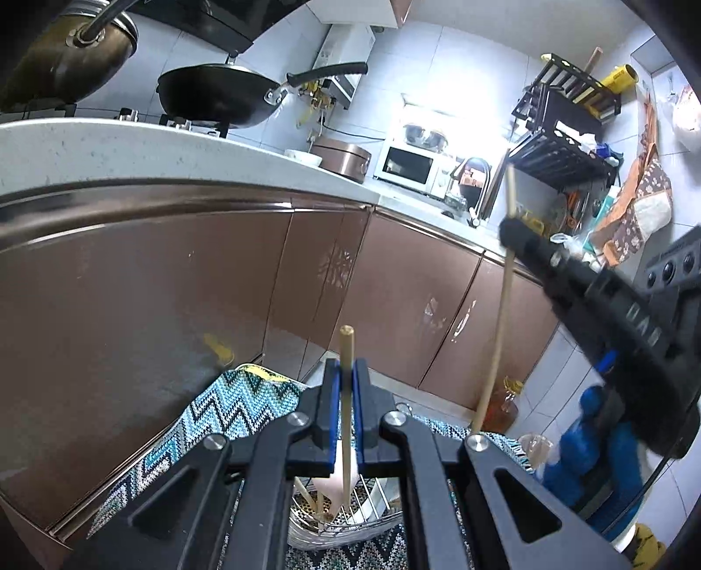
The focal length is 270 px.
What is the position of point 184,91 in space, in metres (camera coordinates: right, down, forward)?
(-0.320, -0.401, 0.341)

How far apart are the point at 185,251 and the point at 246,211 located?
0.339ft

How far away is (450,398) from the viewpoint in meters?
1.089

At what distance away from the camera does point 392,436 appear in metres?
0.075

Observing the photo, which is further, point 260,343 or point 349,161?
point 349,161

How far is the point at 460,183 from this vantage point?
1.272 m

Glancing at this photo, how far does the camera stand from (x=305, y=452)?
71mm

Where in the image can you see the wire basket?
(351, 522)

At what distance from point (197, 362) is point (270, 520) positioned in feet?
1.161

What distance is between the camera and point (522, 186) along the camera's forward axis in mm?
1193

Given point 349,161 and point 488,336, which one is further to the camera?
point 349,161

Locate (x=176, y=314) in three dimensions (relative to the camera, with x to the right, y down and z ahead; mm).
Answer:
(-194, 22, 263)

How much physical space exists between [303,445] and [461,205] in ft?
4.766

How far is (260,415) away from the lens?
13.69 inches

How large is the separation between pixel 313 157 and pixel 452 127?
851 millimetres

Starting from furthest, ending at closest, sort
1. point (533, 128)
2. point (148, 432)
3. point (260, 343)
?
point (533, 128) → point (260, 343) → point (148, 432)

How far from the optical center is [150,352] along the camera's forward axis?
9.29 inches

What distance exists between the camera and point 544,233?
115.5cm
